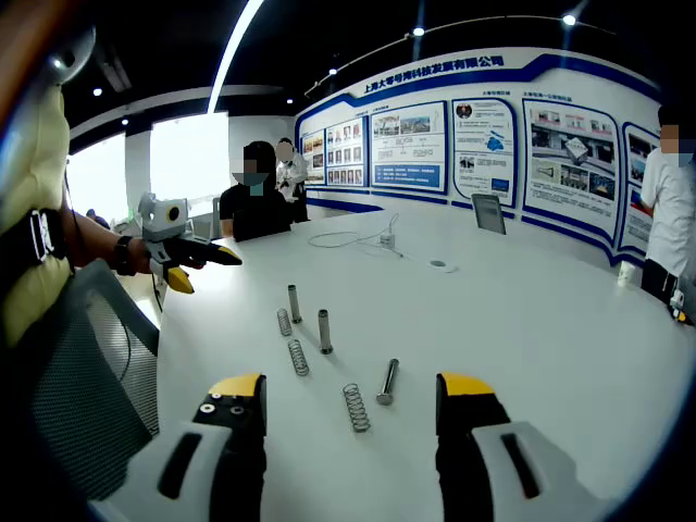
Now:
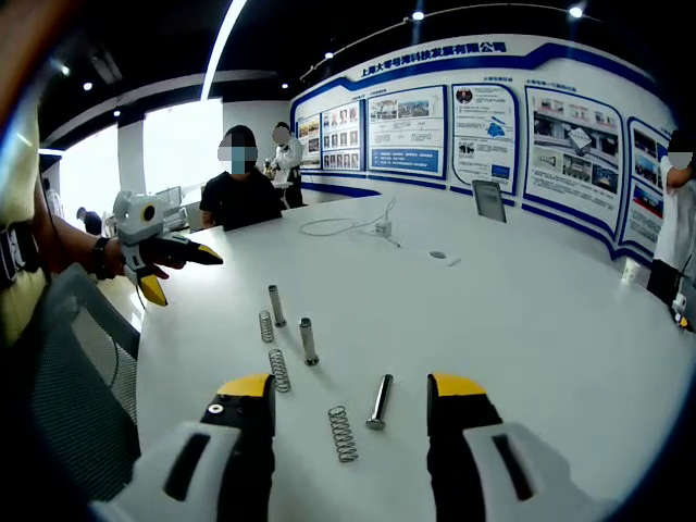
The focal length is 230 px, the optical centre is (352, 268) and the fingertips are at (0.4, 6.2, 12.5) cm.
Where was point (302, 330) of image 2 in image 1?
[320, 320]
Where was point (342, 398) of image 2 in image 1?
[354, 379]
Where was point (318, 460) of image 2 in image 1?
[332, 433]
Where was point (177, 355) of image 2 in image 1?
[197, 347]
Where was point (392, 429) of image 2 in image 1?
[399, 405]
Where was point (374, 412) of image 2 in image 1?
[383, 388]
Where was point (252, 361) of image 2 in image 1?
[271, 351]
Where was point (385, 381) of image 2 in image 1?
[392, 364]
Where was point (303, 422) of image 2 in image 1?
[320, 400]
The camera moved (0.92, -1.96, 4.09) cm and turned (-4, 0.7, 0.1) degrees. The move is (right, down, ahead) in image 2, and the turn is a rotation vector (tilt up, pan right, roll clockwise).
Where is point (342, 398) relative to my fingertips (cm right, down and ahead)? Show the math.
In image 1: (354, 379)
Lens distortion: too large to triangulate
Estimated depth: about 19.3 cm
Right of the camera: about -1.0 cm
Down from the camera: about 12.3 cm
Offset = (right, down, depth) - fingertips = (-1.0, 12.3, 19.3) - (0.4, 6.2, 12.5) = (-1.4, 6.1, 6.8) cm
Is that point where the fingertips would close? no
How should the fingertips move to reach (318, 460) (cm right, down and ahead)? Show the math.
In image 1: (332, 433)
Lens distortion: too large to triangulate
Estimated depth: about 13.4 cm
Right of the camera: about -2.7 cm
Down from the camera: about 15.3 cm
Offset = (right, down, depth) - fingertips = (-2.7, 15.3, 13.4) - (0.4, 6.2, 12.5) = (-3.1, 9.1, 0.9) cm
Is that point where the fingertips would close? no
